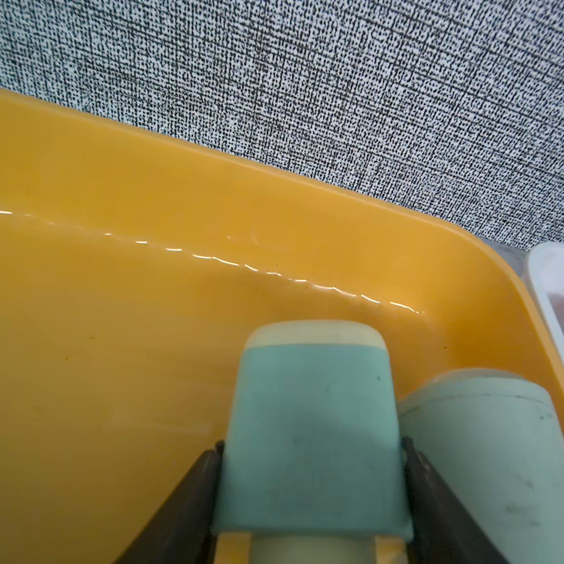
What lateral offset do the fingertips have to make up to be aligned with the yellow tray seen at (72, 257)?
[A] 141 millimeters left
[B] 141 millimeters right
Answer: [A]
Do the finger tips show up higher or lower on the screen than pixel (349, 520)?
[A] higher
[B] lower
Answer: [A]
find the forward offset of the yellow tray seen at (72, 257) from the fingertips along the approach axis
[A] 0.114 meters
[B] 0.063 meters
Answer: [A]
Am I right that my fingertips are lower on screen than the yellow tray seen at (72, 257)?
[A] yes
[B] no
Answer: [A]
